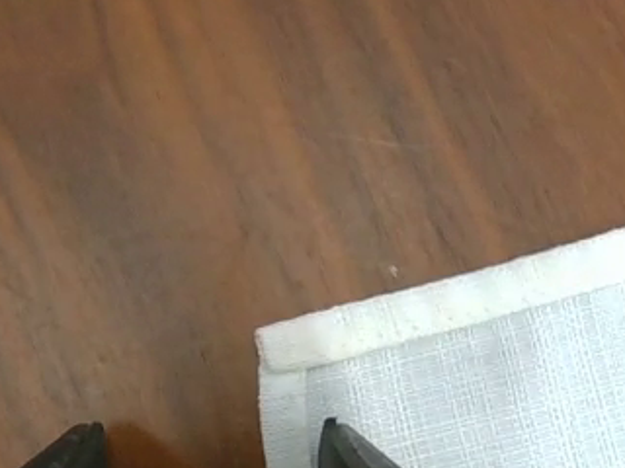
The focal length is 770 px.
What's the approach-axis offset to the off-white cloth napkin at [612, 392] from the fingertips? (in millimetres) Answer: 6 mm.
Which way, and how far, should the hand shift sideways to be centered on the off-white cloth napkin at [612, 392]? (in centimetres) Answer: 7.8 cm to the right.
